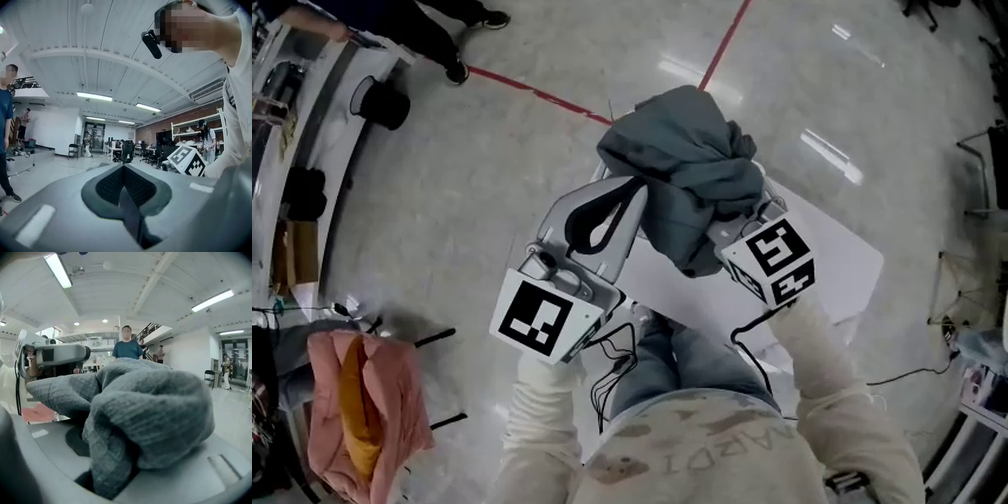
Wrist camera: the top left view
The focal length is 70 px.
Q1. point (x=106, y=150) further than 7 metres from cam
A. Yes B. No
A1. B

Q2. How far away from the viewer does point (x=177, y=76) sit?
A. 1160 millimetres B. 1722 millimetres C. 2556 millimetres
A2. B

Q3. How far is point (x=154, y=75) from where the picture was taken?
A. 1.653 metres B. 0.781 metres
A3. A

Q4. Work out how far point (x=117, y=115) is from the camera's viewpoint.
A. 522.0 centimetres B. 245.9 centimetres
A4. A

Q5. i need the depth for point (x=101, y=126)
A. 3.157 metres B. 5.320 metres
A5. B

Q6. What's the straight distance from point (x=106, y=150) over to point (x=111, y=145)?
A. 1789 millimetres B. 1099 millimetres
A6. A

